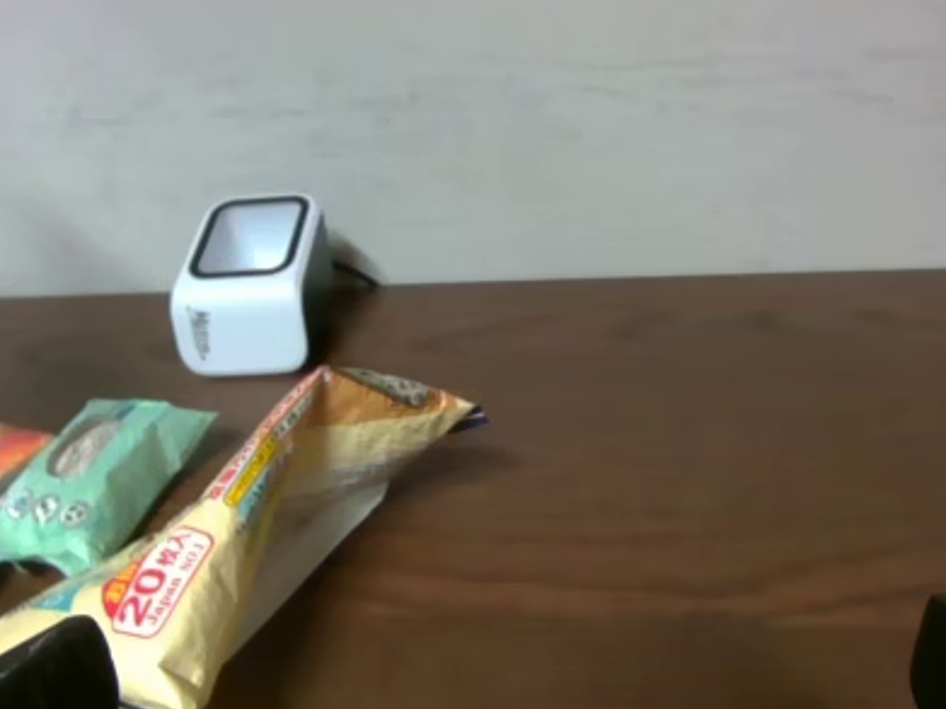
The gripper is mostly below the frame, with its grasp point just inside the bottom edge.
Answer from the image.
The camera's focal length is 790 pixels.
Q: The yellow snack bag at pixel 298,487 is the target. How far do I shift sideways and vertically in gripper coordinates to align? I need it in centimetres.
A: Left by 8.2 cm and down by 9.5 cm.
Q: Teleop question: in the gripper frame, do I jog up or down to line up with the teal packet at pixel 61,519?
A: Down.
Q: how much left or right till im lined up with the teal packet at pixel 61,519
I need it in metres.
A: Left by 0.200 m.
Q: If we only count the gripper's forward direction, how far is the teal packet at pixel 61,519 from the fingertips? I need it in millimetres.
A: Around 226 mm.
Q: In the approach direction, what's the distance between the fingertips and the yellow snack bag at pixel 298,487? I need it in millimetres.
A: Around 202 mm.
